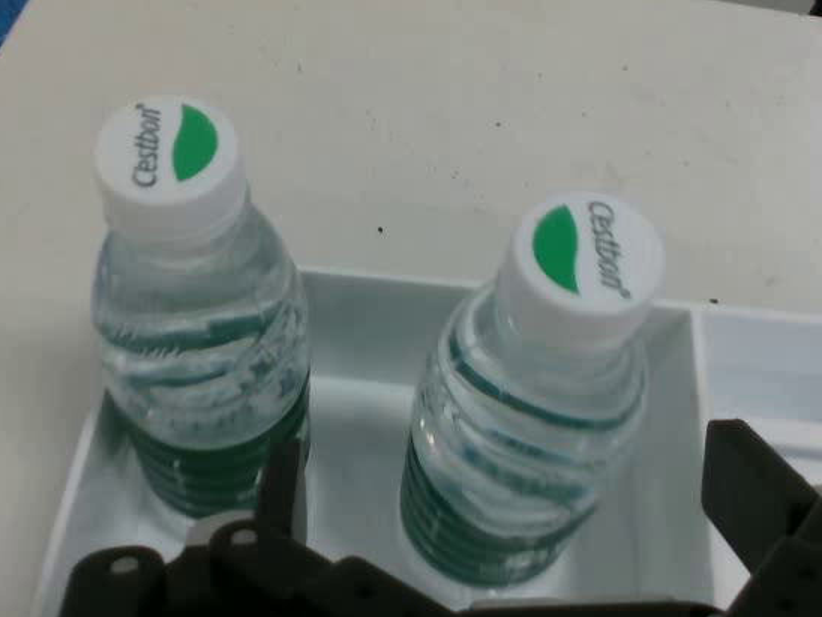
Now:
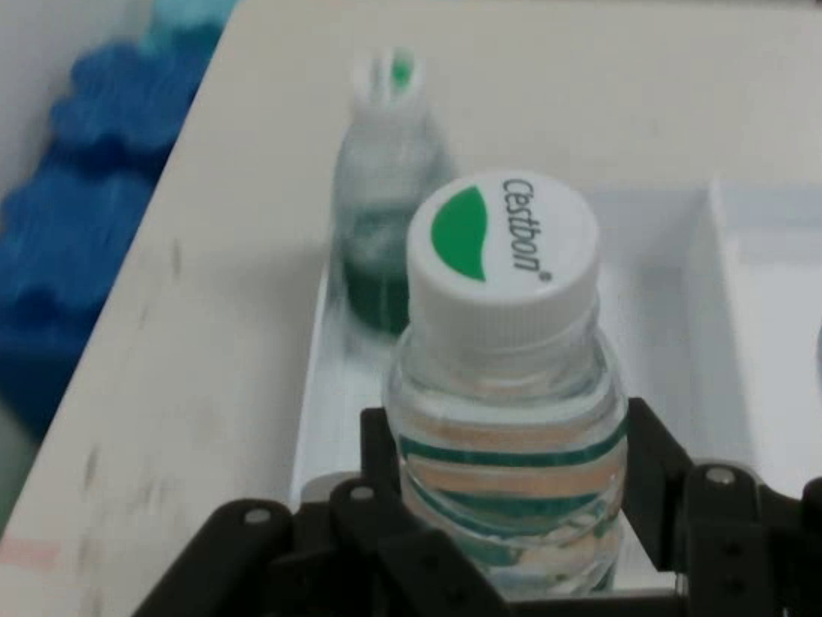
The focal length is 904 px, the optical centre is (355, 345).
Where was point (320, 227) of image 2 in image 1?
hidden
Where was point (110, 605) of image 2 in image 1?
out of view
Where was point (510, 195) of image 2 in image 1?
moved
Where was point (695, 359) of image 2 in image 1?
[650, 547]
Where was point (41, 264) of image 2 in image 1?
out of view
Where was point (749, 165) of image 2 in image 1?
[739, 234]
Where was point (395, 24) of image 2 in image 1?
out of view
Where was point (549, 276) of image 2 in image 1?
moved
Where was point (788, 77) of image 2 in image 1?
[797, 109]
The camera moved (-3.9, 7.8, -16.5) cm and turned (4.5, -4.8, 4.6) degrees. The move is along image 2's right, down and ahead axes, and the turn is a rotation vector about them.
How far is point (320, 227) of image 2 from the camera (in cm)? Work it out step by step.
Match in image 1: hidden, so can't triangulate
Depth ≈ 57.1 cm
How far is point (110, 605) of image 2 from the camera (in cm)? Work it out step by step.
Match in image 1: out of view, so can't triangulate
Depth ≈ 43.6 cm
